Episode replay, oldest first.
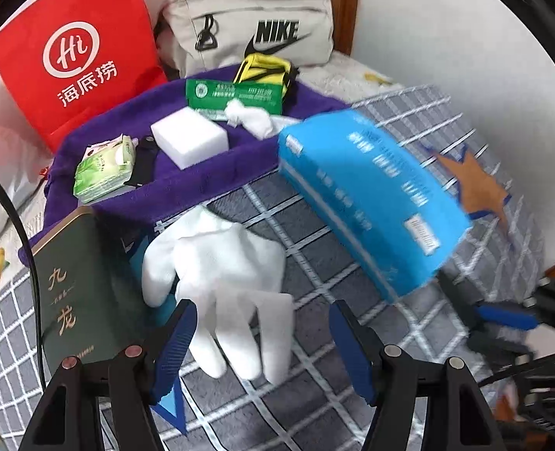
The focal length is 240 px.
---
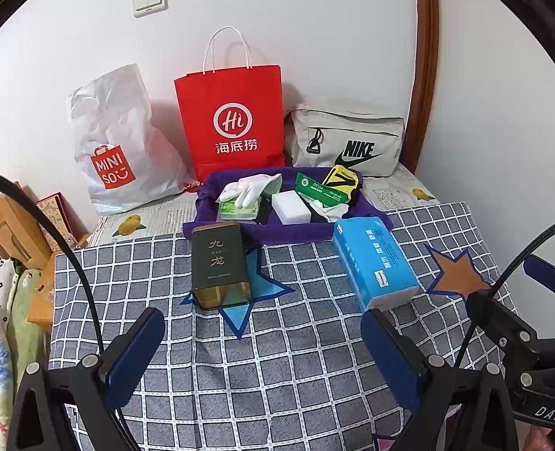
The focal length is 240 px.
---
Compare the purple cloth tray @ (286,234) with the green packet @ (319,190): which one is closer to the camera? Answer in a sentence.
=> It's the purple cloth tray.
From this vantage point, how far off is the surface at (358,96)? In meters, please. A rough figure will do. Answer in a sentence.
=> The depth is 0.64 meters.
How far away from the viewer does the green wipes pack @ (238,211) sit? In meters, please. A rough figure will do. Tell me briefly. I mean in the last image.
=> 0.45 meters.
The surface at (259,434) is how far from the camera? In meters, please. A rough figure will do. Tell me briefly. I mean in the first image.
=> Approximately 0.11 meters.
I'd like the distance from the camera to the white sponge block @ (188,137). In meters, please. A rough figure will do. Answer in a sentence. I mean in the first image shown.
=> I'd say 0.21 meters.
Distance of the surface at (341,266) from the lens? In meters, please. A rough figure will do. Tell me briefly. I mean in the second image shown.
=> Roughly 0.39 meters.
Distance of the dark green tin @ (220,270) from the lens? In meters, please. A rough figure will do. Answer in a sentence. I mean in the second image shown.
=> It's roughly 0.31 meters from the lens.
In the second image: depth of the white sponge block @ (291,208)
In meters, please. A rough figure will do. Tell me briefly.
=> Approximately 0.45 meters.
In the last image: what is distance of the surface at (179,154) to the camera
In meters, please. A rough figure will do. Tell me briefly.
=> Estimated at 0.55 meters.
